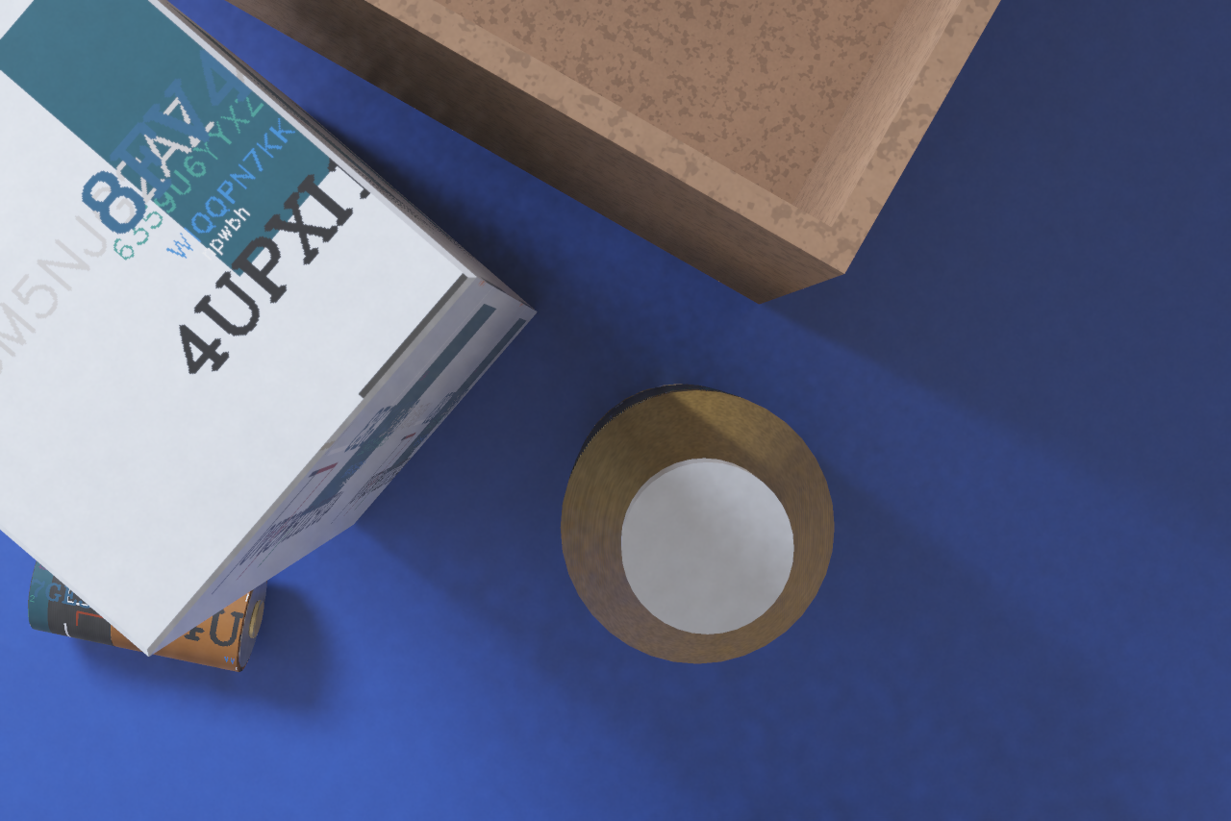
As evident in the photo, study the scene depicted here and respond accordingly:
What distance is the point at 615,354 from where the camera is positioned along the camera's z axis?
458mm

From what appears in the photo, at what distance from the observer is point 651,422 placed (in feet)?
1.181

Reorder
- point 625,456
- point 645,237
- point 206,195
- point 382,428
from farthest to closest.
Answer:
point 645,237 > point 625,456 > point 382,428 > point 206,195

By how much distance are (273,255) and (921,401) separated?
0.780ft

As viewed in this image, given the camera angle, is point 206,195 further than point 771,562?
No

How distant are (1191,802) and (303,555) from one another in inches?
9.02

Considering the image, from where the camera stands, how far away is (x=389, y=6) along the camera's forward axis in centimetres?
28.7

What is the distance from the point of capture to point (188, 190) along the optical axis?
0.254 metres

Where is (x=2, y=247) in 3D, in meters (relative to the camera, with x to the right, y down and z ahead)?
(-0.083, -0.022, 0.255)

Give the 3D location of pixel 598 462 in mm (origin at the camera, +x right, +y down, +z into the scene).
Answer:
(-3, 10, 361)

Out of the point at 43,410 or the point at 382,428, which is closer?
the point at 43,410

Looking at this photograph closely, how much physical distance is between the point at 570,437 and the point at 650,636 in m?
0.107

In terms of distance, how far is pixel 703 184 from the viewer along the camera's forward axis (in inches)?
11.33

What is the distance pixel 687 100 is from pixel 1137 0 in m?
0.112

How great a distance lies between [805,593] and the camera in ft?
1.192

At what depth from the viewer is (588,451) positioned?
366mm

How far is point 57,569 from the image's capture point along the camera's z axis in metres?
0.256
